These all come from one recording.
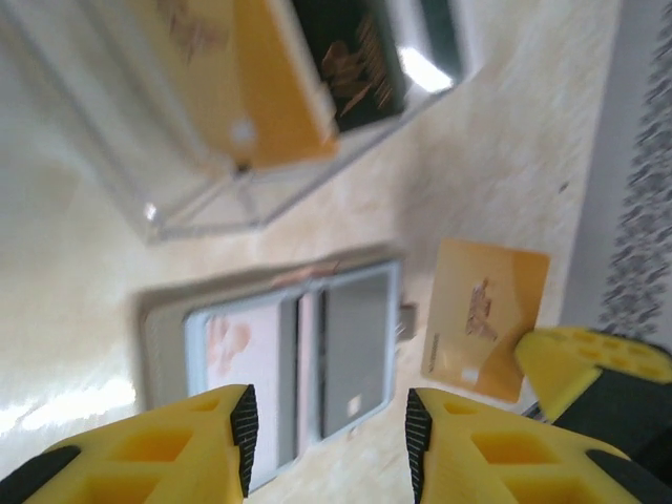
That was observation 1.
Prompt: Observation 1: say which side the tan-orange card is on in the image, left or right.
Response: Right

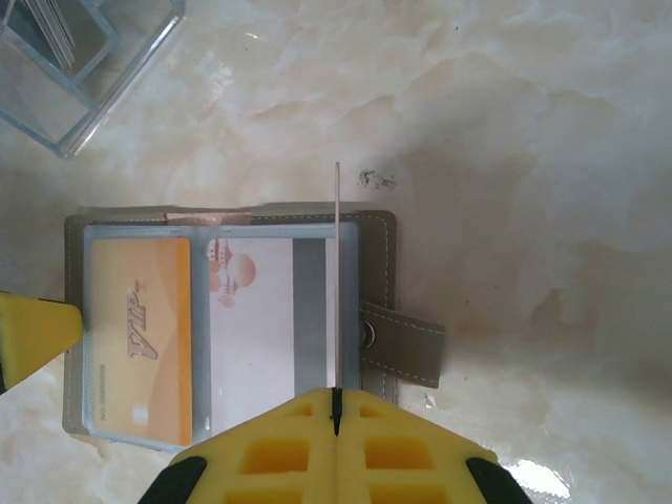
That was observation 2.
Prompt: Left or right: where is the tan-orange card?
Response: Left

